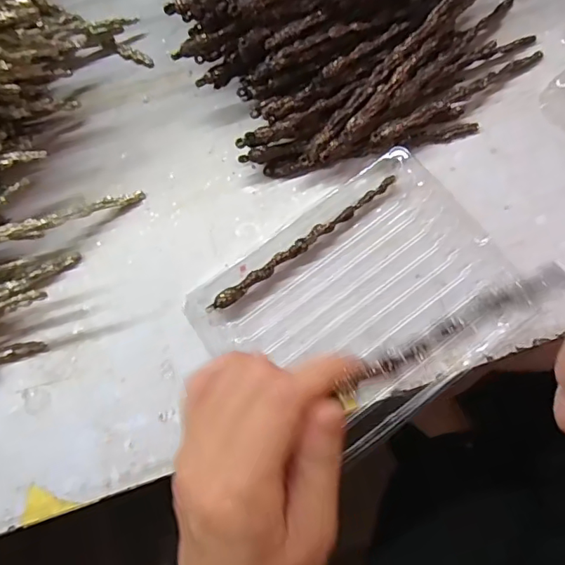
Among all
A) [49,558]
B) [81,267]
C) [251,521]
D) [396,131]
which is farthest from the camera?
[49,558]

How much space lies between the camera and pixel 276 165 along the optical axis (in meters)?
0.365

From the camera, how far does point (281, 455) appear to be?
0.208 m

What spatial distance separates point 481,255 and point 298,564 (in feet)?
0.703

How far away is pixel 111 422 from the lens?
0.343 m

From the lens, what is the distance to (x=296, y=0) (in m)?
0.329

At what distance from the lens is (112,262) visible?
370mm

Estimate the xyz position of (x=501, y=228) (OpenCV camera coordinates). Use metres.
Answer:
(0.148, -0.037, 0.338)

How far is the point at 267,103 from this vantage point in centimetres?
34.9

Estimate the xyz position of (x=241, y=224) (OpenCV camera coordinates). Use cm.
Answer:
(-2.8, -4.2, 36.7)

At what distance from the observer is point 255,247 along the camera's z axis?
36.3cm

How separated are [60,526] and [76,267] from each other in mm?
658

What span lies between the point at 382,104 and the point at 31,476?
326 millimetres

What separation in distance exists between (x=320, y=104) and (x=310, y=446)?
229 mm

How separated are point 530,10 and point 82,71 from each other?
1.171 ft

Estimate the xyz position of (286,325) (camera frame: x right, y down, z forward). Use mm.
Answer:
(4, 28, 348)

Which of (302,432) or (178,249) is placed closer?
(302,432)

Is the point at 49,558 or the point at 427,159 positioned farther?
the point at 49,558

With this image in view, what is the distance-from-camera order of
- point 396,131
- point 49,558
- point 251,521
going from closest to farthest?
point 251,521 < point 396,131 < point 49,558

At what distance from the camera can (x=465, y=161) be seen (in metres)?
0.358

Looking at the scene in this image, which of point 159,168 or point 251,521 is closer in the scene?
point 251,521

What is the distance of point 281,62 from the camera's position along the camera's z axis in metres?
0.324

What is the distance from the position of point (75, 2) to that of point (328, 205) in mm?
278
